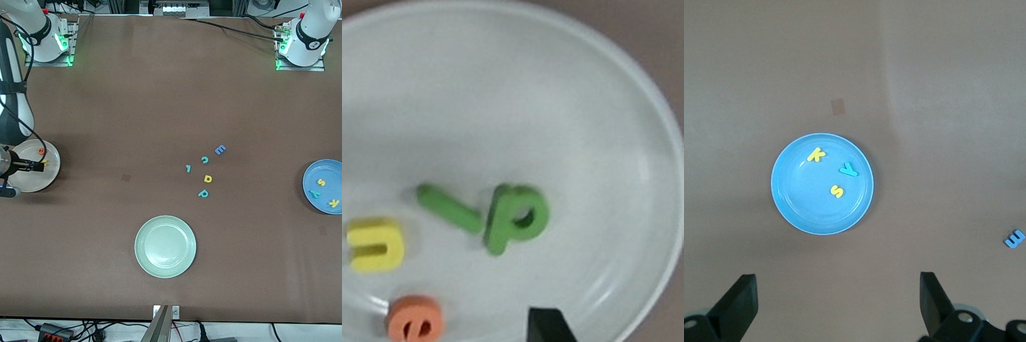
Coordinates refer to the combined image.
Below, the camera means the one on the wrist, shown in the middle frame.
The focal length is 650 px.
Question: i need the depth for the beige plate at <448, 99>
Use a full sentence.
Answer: The depth of the beige plate at <448, 99> is 0.267 m.

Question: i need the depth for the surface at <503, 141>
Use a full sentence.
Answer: The depth of the surface at <503, 141> is 0.281 m.

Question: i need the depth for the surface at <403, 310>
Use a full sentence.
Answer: The depth of the surface at <403, 310> is 0.303 m.

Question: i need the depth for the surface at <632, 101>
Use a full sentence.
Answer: The depth of the surface at <632, 101> is 0.268 m.

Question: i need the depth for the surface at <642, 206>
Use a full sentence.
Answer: The depth of the surface at <642, 206> is 0.297 m.

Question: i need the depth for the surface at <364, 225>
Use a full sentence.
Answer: The depth of the surface at <364, 225> is 0.280 m.

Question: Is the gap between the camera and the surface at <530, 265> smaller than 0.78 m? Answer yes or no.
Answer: yes

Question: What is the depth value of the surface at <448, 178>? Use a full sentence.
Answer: Looking through the camera, the surface at <448, 178> is about 0.284 m away.

